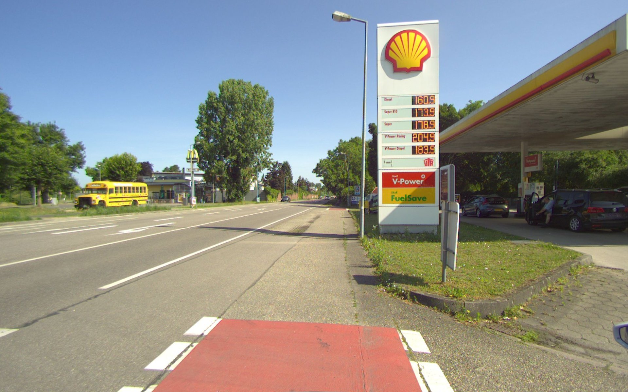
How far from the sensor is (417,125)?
10.8 metres

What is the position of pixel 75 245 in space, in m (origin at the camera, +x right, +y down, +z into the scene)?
(-6.21, 1.16, 8.29)

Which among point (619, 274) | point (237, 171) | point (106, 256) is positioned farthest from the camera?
point (237, 171)

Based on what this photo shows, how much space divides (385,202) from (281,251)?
4507 mm

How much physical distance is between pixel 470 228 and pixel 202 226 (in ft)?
34.4

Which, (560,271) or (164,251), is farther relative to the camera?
(164,251)

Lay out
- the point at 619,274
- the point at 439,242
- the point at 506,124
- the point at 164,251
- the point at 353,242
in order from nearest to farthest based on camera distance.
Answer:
the point at 439,242 < the point at 619,274 < the point at 164,251 < the point at 353,242 < the point at 506,124

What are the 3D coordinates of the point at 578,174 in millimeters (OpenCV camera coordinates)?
(24677, -2182, 30307)

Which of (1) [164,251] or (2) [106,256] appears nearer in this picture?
(2) [106,256]

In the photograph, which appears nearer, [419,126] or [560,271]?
[560,271]

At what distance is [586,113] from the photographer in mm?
14636

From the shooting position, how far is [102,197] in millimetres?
31281

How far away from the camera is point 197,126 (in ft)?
216

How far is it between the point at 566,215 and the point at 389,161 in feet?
25.9

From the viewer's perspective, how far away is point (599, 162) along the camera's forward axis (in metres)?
30.0

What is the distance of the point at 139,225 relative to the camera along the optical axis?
13.2 meters

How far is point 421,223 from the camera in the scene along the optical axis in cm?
1103

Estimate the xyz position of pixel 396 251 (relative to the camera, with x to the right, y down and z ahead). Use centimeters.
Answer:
(190, 121, 766)

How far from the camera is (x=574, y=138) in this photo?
2167 cm

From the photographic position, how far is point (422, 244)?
8.66 metres

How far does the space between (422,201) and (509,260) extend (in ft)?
14.6

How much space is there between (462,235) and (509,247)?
2450 millimetres

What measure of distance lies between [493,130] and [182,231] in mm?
17214
